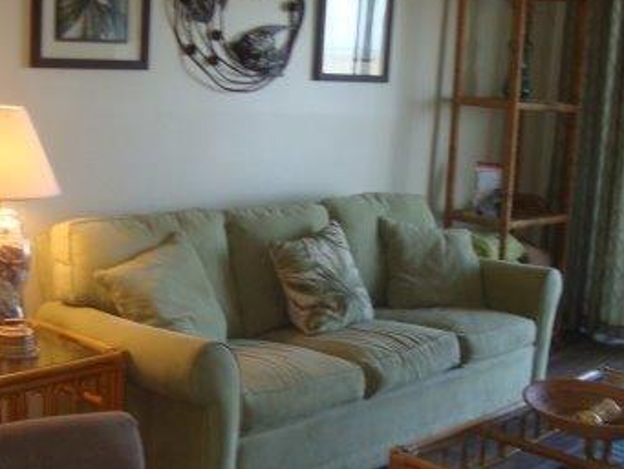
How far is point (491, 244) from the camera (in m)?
5.125
